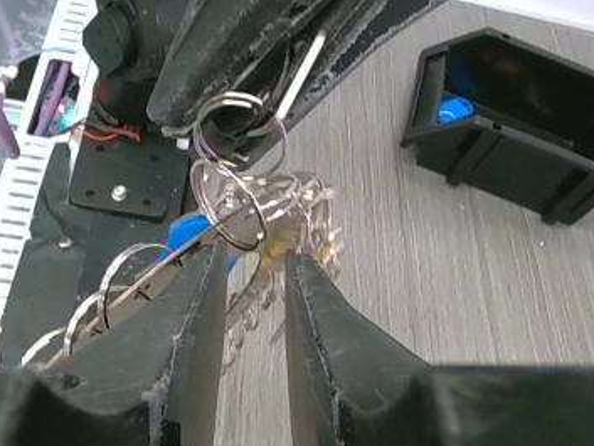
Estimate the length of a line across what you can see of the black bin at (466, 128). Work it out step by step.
Real size ≈ 13.0 cm
Opposite edges: (501, 198), (557, 57)
Size in pixels = sqrt((557 - 501)^2 + (198 - 57)^2) = 152 px
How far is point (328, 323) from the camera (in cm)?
9.8
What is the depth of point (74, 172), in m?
0.47
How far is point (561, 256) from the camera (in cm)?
54.1
